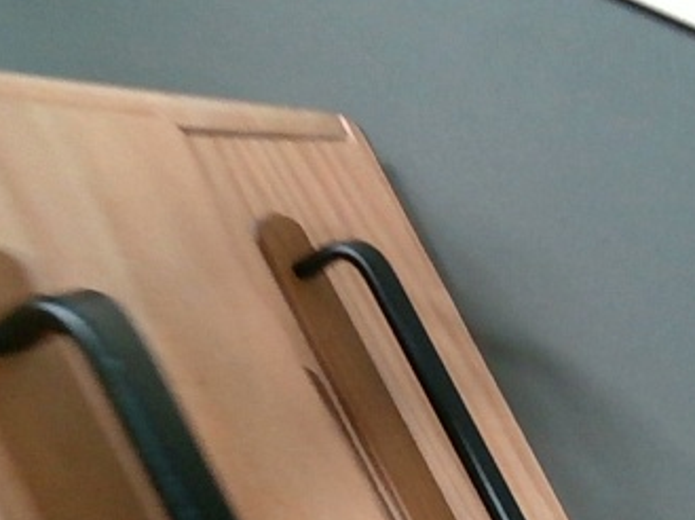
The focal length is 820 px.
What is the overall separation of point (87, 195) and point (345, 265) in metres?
0.12

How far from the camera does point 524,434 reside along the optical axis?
416mm

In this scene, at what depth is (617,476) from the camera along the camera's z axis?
0.40 m

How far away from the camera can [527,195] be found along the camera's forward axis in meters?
0.40

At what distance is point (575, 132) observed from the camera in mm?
387

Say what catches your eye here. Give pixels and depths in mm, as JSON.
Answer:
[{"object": "top drawer", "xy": [26, 231], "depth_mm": 212}]

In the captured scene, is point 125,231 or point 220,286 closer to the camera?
point 125,231

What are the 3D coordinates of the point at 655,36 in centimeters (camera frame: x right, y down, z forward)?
(13.8, -9.9, 36.5)

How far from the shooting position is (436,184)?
0.42 meters

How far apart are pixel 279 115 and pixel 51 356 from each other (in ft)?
0.71

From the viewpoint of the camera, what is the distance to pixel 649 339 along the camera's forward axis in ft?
1.25

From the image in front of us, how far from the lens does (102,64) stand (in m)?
0.52

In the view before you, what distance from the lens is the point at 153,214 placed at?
0.26 metres

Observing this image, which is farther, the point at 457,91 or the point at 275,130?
the point at 457,91

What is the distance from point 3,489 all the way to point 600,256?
0.976 feet

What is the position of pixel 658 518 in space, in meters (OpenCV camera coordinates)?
(0.155, 0.129, 0.388)

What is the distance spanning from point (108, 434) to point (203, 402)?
0.05 m

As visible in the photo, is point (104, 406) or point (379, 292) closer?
point (104, 406)
